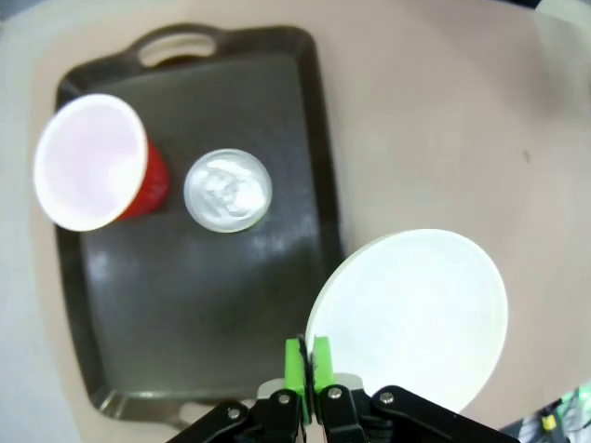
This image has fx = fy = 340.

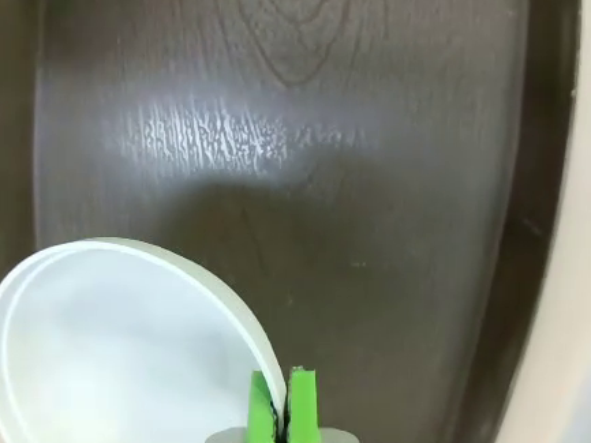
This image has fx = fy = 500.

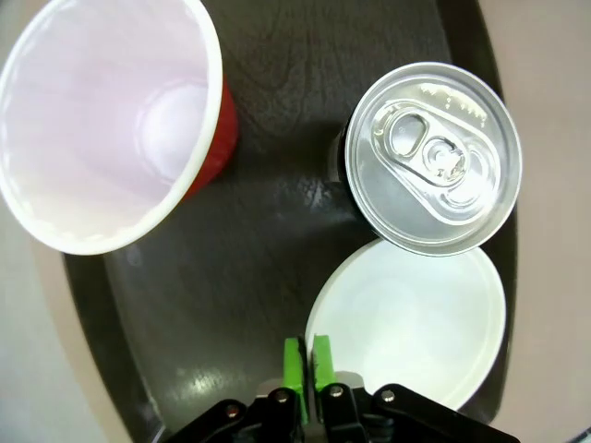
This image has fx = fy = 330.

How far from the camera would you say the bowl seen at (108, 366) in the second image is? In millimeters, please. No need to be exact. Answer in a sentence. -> It's about 166 mm away.
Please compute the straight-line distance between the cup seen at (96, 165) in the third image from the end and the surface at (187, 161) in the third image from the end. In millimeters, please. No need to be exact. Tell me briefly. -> About 107 mm, straight-line.
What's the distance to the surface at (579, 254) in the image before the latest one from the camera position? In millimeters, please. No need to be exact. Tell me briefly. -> Depth: 250 mm.
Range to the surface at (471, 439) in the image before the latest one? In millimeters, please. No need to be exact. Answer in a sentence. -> It's 261 mm away.
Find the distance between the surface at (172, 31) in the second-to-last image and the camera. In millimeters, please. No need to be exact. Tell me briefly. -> 224 mm or so.
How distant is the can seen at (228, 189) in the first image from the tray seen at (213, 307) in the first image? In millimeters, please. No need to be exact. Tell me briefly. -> Looks like 145 mm.
